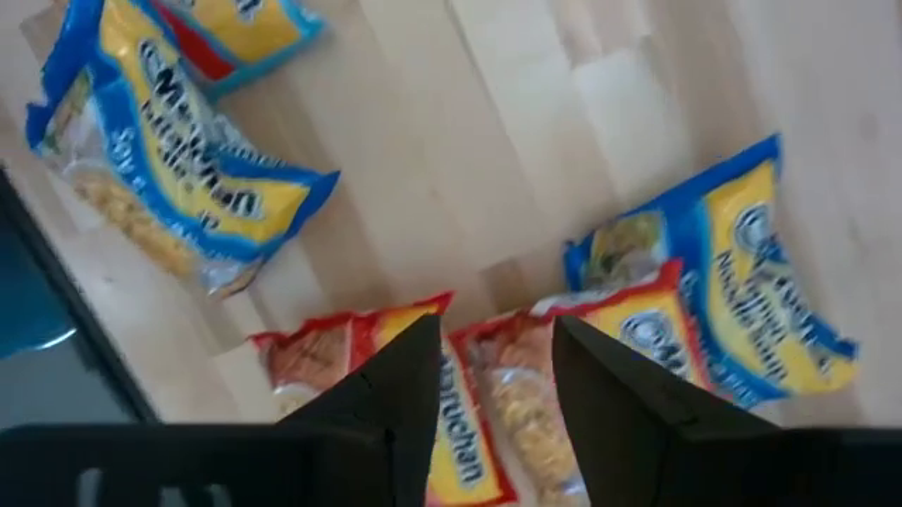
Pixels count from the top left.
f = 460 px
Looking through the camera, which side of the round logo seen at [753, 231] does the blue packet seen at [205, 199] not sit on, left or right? right
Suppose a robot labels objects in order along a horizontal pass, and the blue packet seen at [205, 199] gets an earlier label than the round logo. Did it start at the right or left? left
